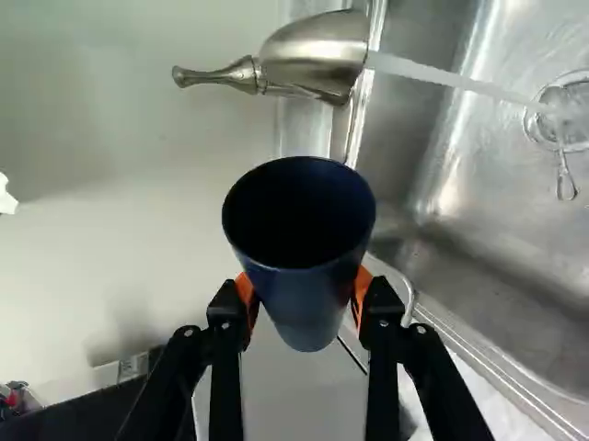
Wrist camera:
* **nearest to cam (the surface at (x=478, y=156)|the tap seen at (x=317, y=57)):** the tap seen at (x=317, y=57)
* **the surface at (x=66, y=104) depth from viewpoint:** 11.8 in
* **the surface at (x=411, y=161) depth value:** 17.6 in
* **camera-to-surface at (x=58, y=283) distance:** 15.2 in
* **the surface at (x=503, y=265) range from camera:** 14.5 in
* **more distant of the surface at (x=409, y=334) / the surface at (x=523, y=16):** the surface at (x=523, y=16)
* **dist the surface at (x=478, y=156) to the tap seen at (x=317, y=57):** 15.9 in
